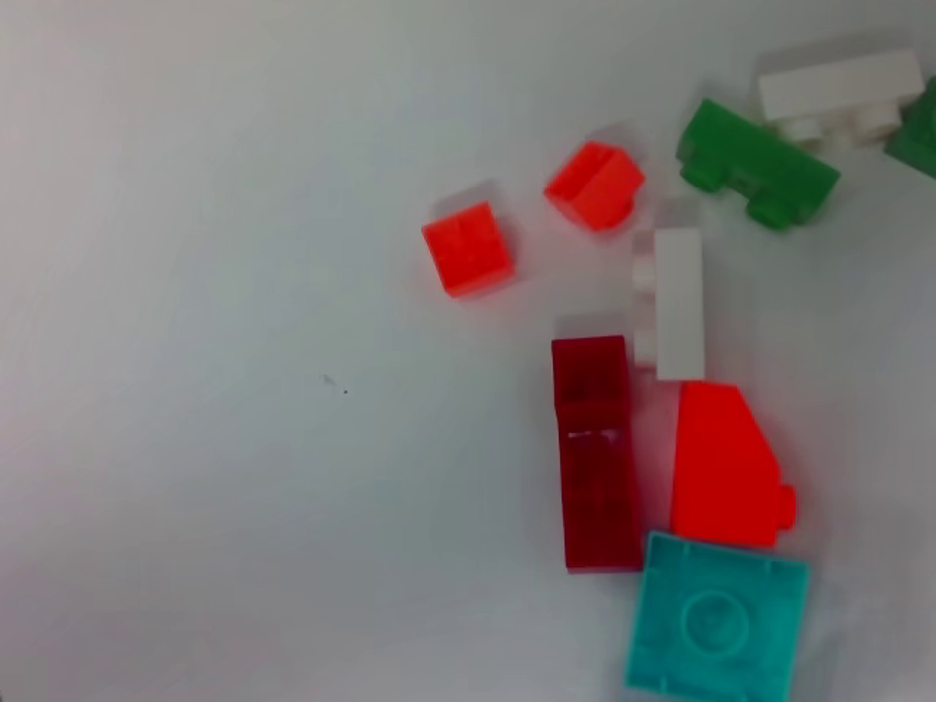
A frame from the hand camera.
> If y grows downward from the top of the photo, does the white block at (850, 101) have a smaller y than the red block at (733, 500)?
yes
> Suppose you stand behind the camera facing the same way. Which shoulder, right or left, is the white block at (850, 101) closer to?
right
> Picture a shutter sliding up over the image from the bottom. Which gets covered first: the white block at (850, 101) or the red block at (733, 500)?
the red block
